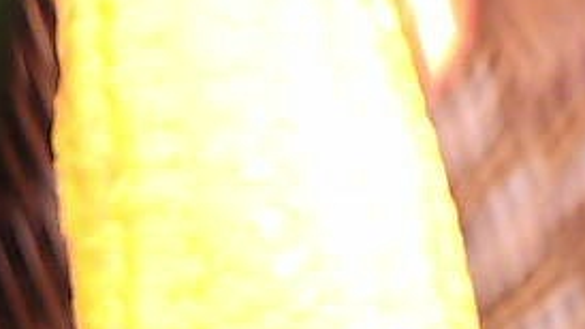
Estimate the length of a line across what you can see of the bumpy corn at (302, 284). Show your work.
True span ~ 4.0 cm
Edges: (76, 323), (466, 256)
Span in pixels = sqrt((466 - 76)**2 + (323 - 256)**2) = 396 px
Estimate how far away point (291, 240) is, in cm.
8.7
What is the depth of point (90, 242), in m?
0.093
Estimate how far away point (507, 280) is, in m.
0.177
